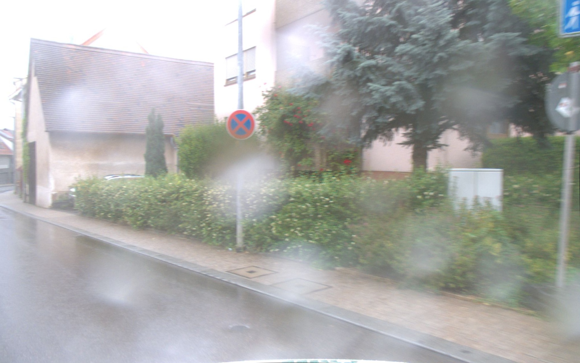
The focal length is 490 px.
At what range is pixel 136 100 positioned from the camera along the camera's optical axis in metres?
30.2

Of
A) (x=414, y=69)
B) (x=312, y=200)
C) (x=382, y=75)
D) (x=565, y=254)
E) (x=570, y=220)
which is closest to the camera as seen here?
(x=565, y=254)

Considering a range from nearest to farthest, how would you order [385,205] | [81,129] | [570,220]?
1. [570,220]
2. [385,205]
3. [81,129]

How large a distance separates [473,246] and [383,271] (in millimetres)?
1785

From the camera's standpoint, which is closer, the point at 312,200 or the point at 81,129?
the point at 312,200

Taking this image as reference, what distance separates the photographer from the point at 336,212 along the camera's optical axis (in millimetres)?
7910

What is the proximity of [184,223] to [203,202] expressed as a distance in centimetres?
135

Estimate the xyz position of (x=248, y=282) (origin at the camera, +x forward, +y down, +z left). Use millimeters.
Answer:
(7375, 1493, 702)

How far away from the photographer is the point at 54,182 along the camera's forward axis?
87.4 feet

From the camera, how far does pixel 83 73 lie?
29.7 meters

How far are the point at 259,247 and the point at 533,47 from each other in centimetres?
604

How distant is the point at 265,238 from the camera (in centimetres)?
964

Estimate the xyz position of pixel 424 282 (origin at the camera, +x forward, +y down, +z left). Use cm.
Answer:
(647, 131, -172)

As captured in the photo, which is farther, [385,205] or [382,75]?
[382,75]

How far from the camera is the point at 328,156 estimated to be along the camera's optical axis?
1751 cm

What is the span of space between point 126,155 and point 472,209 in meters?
25.0

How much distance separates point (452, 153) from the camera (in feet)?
48.9

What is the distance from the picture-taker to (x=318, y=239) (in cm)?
812

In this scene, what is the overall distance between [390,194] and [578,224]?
2.56 meters

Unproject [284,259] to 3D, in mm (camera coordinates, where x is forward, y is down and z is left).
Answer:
(8921, 1409, 182)

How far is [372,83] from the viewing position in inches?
360

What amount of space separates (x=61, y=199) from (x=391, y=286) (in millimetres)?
24349
